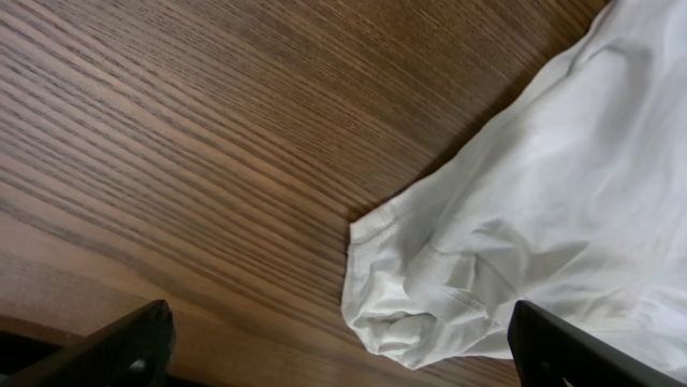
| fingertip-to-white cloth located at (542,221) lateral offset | 113mm right |
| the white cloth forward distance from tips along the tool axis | 99mm |
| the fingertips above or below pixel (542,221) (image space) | below |
